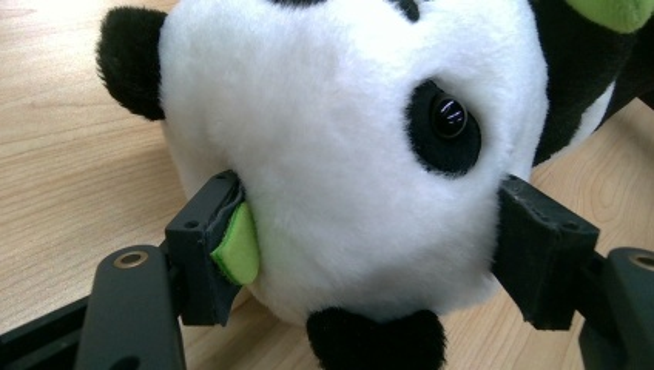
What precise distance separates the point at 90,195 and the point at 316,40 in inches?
4.15

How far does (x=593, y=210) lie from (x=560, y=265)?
0.227m

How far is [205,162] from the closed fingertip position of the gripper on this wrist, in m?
0.054

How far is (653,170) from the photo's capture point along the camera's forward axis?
12.13 inches

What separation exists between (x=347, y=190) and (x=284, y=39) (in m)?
0.042

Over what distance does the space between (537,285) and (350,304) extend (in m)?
0.041

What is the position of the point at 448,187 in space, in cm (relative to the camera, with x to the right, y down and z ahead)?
(3.2, 0.1, 8.6)

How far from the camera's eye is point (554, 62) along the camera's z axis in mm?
91

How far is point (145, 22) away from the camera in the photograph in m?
0.107

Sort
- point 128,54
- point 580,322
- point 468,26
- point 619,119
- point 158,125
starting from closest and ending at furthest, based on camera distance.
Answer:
point 468,26
point 128,54
point 158,125
point 580,322
point 619,119

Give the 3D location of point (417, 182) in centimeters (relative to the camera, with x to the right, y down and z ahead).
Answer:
(2.3, 0.0, 8.4)

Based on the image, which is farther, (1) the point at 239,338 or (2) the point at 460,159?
(1) the point at 239,338

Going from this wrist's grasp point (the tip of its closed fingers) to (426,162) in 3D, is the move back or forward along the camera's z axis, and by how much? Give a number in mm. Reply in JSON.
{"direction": "back", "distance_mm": 28}

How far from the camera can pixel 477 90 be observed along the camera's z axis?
0.084m

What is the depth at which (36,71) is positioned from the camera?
14.5cm

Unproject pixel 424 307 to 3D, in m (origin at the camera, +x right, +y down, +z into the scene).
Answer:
(0.025, 0.031, 0.083)

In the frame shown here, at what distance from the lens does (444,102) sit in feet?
0.275

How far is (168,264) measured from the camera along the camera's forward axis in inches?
2.75

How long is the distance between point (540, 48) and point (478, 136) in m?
0.030

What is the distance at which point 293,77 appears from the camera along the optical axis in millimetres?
84

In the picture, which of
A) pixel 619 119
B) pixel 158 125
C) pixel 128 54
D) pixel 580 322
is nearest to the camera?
pixel 128 54

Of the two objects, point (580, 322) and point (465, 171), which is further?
point (580, 322)

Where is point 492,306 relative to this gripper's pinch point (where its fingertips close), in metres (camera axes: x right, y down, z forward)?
(0.072, 0.053, 0.051)

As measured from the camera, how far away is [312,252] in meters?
0.085

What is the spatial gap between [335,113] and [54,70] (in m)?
0.145

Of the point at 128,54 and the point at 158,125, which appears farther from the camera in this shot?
the point at 158,125

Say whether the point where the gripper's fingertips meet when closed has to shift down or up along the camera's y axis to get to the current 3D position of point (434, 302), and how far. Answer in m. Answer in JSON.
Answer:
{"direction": "down", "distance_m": 0.023}
